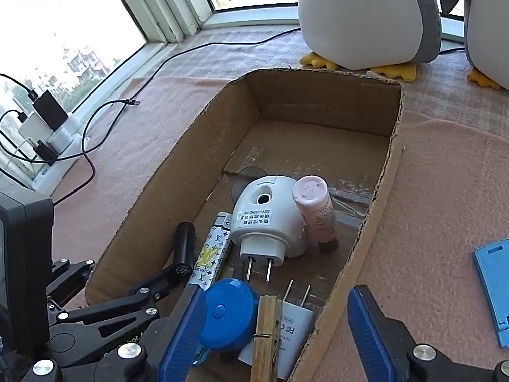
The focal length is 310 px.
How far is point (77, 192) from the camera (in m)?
0.386
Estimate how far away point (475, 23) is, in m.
0.232
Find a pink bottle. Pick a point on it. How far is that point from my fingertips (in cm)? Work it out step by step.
Where the fingertips would meet: at (278, 297), depth ~ 12.9 cm
Pink bottle: at (312, 196), depth ~ 17.1 cm
Forward = object depth - fingertip depth = 17.1 - 12.9 = 4.2 cm
Right of the fingertips ~ 1.9 cm
Down from the fingertips ~ -4.5 cm
Distance = sqrt(forward**2 + right**2 + down**2) = sqrt(4.2**2 + 1.9**2 + (-4.5)**2) = 6.4 cm
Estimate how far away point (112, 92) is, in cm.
51.6
